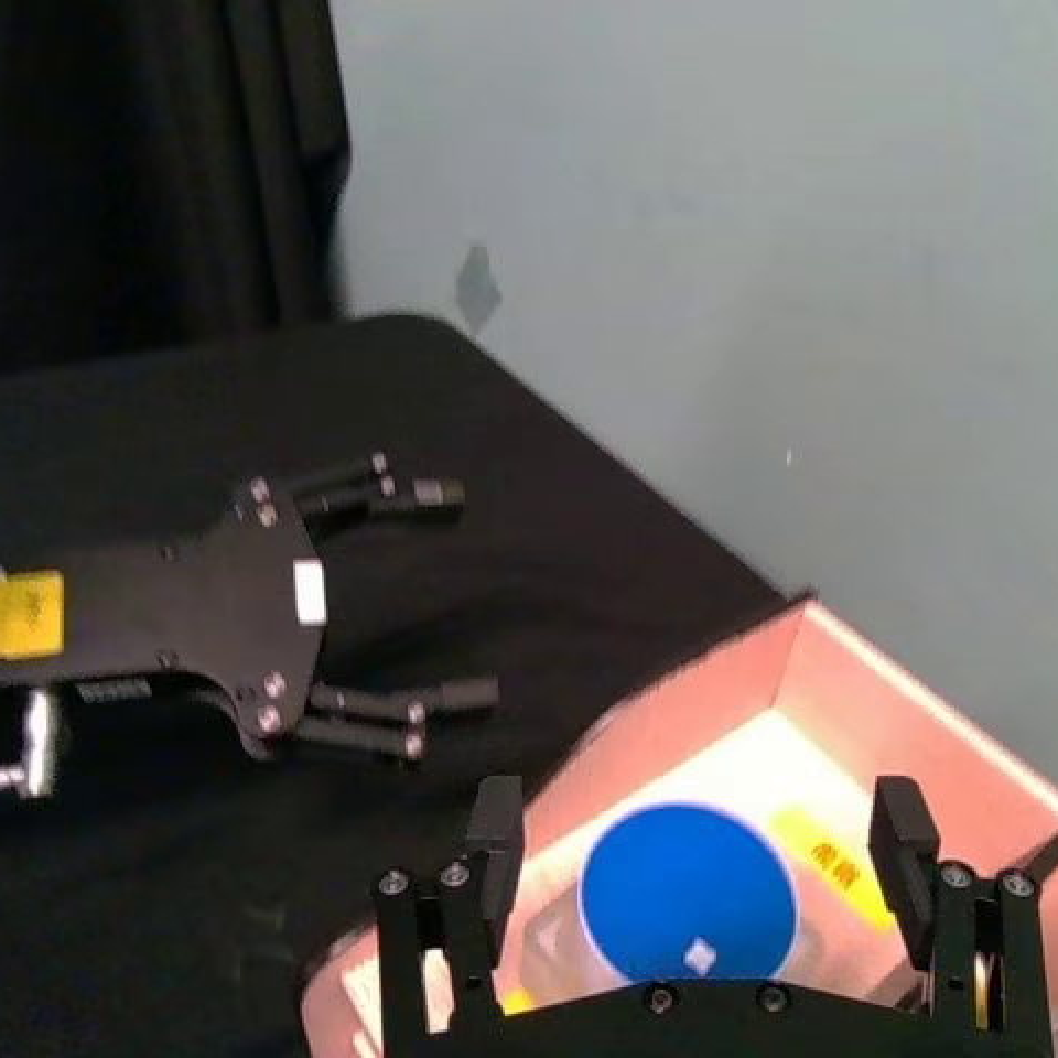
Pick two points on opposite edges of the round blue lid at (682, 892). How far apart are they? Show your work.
Actual size ≈ 4.9 cm
Opposite edges: (580, 896), (791, 888)
Size in pixels = √((791 - 580)² + (896 - 888)²) = 211 px
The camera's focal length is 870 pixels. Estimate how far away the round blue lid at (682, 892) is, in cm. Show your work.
Depth = focal length × actual size / size in pixels = 870 × 4.9 / 211 = 20.2 cm
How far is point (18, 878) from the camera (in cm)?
32.7
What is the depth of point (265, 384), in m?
0.63
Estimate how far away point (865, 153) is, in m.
0.39
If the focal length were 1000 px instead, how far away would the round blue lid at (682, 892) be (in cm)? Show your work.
Depth = focal length × actual size / size in pixels = 1000 × 4.9 / 211 = 23.2 cm
